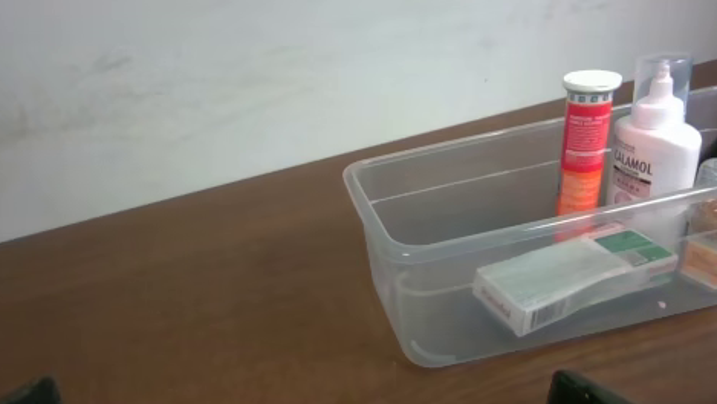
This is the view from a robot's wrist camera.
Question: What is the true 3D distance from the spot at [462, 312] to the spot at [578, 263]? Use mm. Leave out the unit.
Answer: 73

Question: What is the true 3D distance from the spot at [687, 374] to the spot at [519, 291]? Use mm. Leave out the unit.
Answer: 107

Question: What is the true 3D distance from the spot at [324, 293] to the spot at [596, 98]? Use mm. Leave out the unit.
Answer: 240

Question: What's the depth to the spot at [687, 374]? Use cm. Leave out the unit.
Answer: 30.2

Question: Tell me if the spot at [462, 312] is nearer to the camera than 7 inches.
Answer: no

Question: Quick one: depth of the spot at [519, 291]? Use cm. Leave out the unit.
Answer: 30.3

